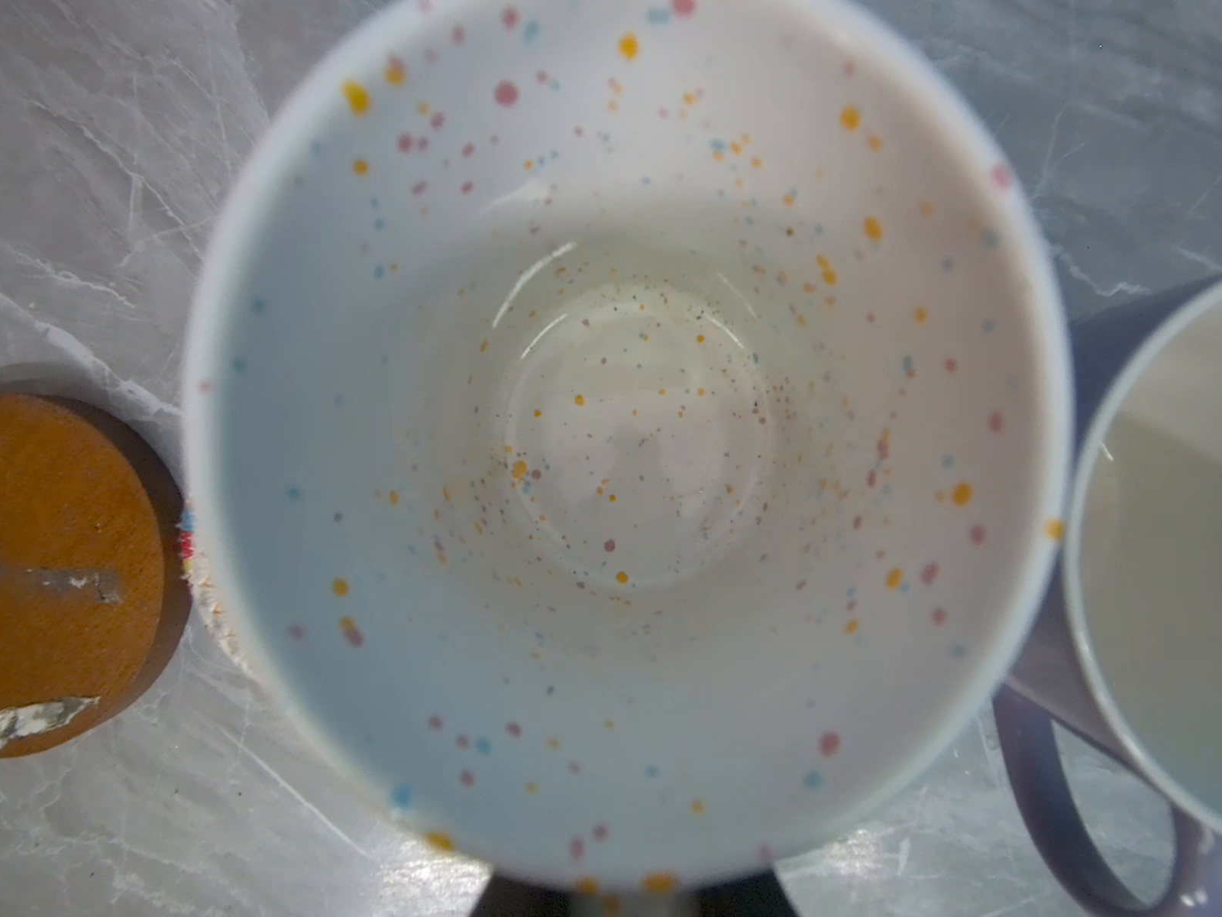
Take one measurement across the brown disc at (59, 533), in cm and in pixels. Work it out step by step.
True span ≈ 10.4 cm
Opposite edges: (59, 399), (59, 743)
Apparent span = 743 - 399 = 344 px
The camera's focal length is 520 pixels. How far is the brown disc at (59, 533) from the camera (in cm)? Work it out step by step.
Distance = focal length × true span / apparent span = 520 × 10.4 / 344 = 15.7 cm
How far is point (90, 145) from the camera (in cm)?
17.6
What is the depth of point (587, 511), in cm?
13.6
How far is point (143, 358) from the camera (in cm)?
17.5
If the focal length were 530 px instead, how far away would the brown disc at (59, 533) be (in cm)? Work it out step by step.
Distance = focal length × true span / apparent span = 530 × 10.4 / 344 = 16.0 cm
